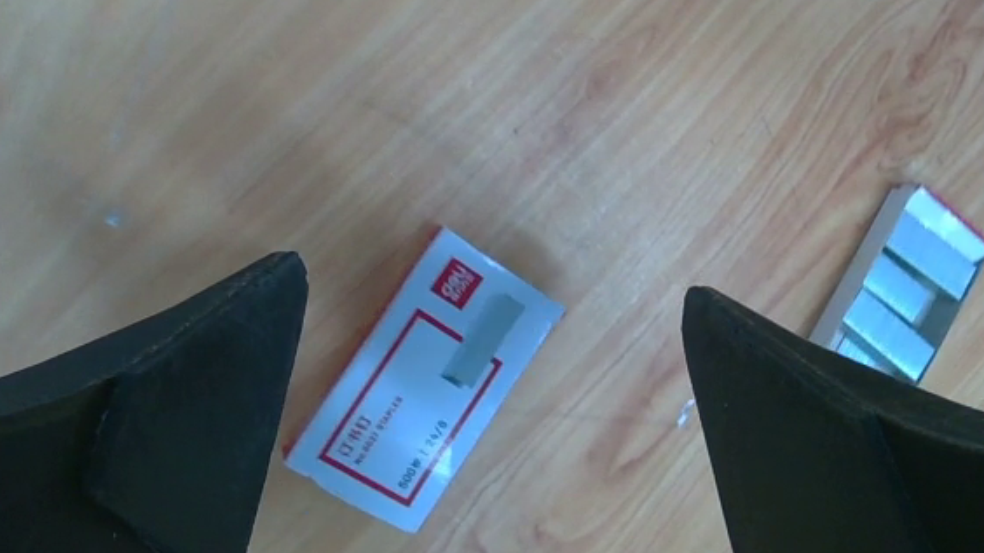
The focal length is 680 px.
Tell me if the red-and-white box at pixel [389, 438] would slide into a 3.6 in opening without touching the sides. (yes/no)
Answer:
yes
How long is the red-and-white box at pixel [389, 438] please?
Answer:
2.7 in
